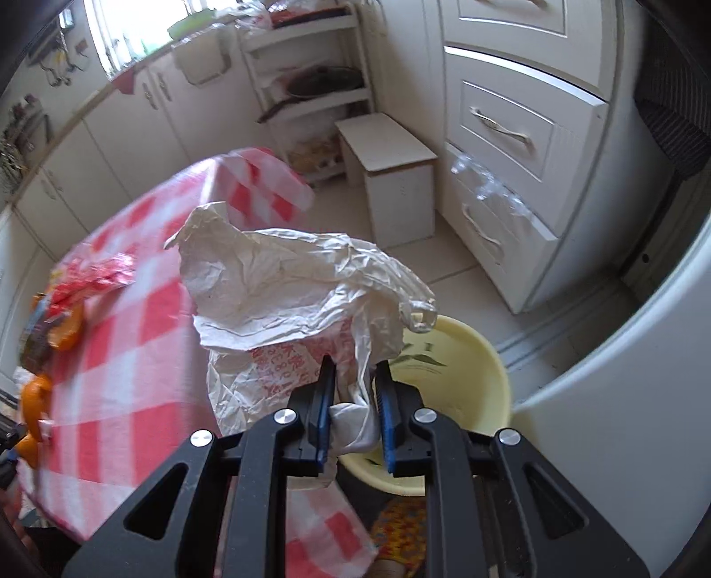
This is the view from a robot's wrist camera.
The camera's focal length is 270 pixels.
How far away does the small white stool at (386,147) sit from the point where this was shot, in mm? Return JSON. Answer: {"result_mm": 593}
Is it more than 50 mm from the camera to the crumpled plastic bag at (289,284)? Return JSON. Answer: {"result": true}
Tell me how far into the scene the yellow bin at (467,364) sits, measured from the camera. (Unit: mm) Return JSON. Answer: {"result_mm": 350}
